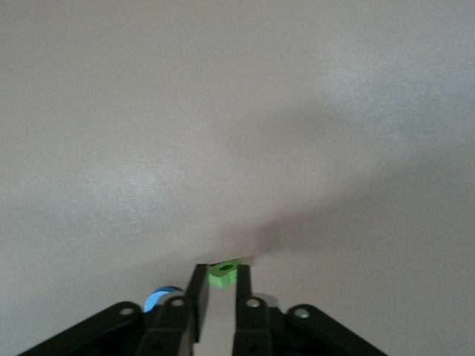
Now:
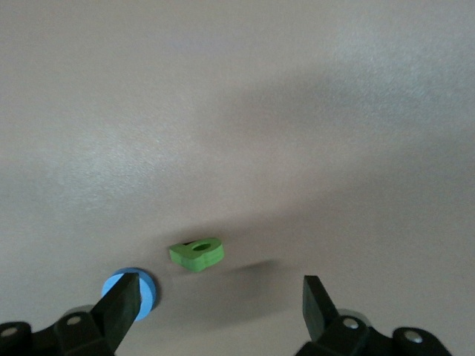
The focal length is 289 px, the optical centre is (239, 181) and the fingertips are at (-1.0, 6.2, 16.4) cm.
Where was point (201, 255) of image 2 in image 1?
[226, 274]
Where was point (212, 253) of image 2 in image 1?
[234, 272]
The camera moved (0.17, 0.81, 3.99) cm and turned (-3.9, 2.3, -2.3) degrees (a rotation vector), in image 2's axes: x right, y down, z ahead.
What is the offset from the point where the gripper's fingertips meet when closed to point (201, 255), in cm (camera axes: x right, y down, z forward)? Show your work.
In image 1: (226, 274)
Lens distortion: small
With the camera's turn undone = (226, 274) rotated by (3.9, -2.3, 2.3) degrees = (211, 252)
Disparity in x = 211 - 201 = 10 px
Pixels from centre = 211 - 239 = -28 px
Depth = (focal length * move right - pixels from centre * move ahead) / disparity = (289 * 0.17 - (-28) * 3.99) / 10 = (49.13 - (-111.72)) / 10 = 160.85 / 10 = 16.1 cm
Right of the camera = (x - centre x) * depth / focal length = (201 - 239) * 16.1 / 289 = -2.1 cm
Down from the camera = (y - centre y) * depth / focal length = (255 - 181) * 16.1 / 289 = 4.1 cm
Offset = (right, down, depth) - fingertips = (-2.1, 4.1, 16.1) - (-1.0, 6.2, 16.4) = (-1.1, -2.1, -0.3) cm
Between the fingers? no
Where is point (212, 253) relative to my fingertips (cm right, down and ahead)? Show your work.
In image 1: (234, 272)
Lens distortion: small
With the camera's turn undone = (234, 272) rotated by (3.9, -2.3, 2.3) degrees = (219, 250)
Disparity in x = 219 - 212 = 7 px, too small to triangulate
Estimated depth ≈ 15.8 cm
Right of the camera = (x - centre x) * depth / focal length = (212 - 239) * 15.8 / 289 = -1.5 cm
Down from the camera = (y - centre y) * depth / focal length = (253 - 181) * 15.8 / 289 = 3.9 cm
Offset = (right, down, depth) - fingertips = (-1.5, 3.9, 15.8) - (-1.0, 6.2, 16.4) = (-0.5, -2.3, -0.6) cm
Between the fingers? no
